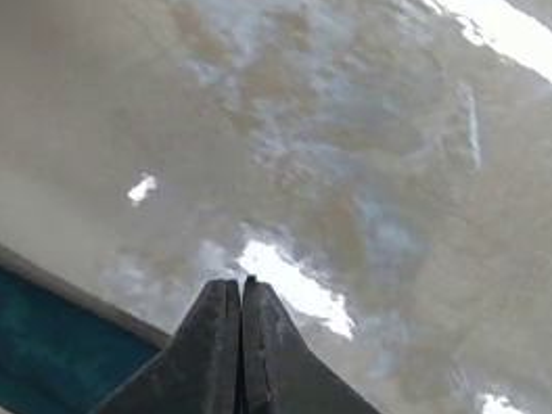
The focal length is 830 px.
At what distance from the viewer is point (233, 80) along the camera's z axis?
0.783 feet

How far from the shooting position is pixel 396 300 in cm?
24.1

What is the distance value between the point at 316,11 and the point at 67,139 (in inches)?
3.32

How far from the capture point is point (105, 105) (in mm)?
246

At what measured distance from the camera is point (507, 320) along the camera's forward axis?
237mm

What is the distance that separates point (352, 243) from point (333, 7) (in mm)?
68

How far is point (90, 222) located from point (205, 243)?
37 millimetres

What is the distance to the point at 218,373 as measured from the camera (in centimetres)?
9.8

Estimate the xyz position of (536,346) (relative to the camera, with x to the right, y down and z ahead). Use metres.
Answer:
(0.074, 0.040, 0.237)

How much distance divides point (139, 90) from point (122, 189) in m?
0.03

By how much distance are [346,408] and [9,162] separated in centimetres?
19.3

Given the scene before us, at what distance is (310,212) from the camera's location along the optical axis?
0.792 ft

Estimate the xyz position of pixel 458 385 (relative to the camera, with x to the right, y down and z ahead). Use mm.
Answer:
(53, 52, 243)

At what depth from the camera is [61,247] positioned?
0.838 feet

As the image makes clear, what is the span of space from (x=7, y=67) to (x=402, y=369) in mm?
150

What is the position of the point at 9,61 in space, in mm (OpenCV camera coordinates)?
(-82, -44, 248)

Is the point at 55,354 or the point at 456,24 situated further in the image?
the point at 55,354

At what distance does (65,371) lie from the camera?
0.25 meters

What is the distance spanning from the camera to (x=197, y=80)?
9.46 inches
